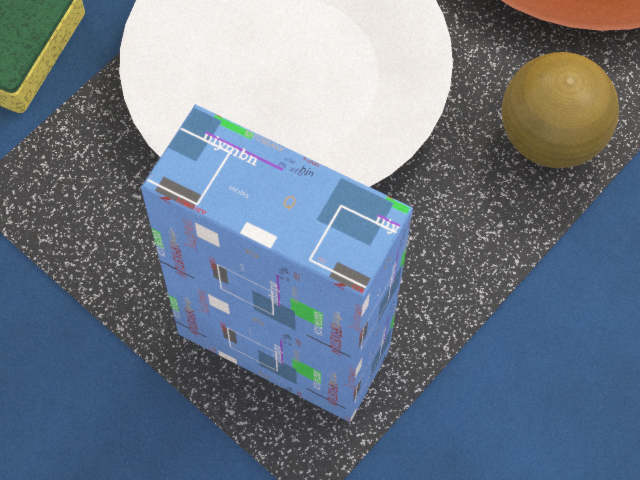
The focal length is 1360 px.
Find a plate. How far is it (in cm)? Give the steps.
Position in the image: (294, 74)
Endpoints: (123, 93), (447, 93)
Span in pixels = 447 − 123 = 324 px
True span ≈ 16.2 cm
Distance from the camera = focal length × true span ÷ span in pixels = 1360 × 16.2 ÷ 324 = 68.0 cm
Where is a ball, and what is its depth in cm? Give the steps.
Position in the image: (560, 110)
Endpoints: (502, 110), (618, 110)
Span in pixels = 618 − 502 = 116 px
True span ≈ 5.5 cm
Distance from the camera = focal length × true span ÷ span in pixels = 1360 × 5.5 ÷ 116 = 64.5 cm
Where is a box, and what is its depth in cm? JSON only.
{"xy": [277, 259], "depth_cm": 49.6}
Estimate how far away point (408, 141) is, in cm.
67.1
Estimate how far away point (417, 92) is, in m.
0.688
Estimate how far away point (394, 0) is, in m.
0.710
